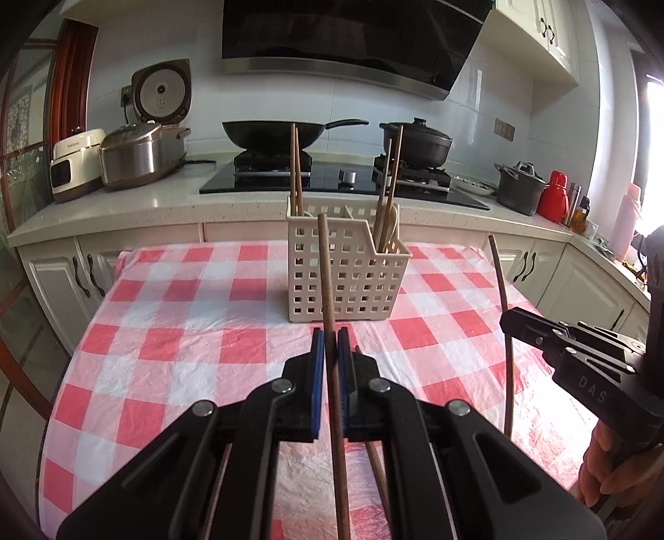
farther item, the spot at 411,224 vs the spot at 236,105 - The spot at 236,105.
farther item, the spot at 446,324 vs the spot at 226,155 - The spot at 226,155.
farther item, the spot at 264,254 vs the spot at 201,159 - The spot at 201,159.
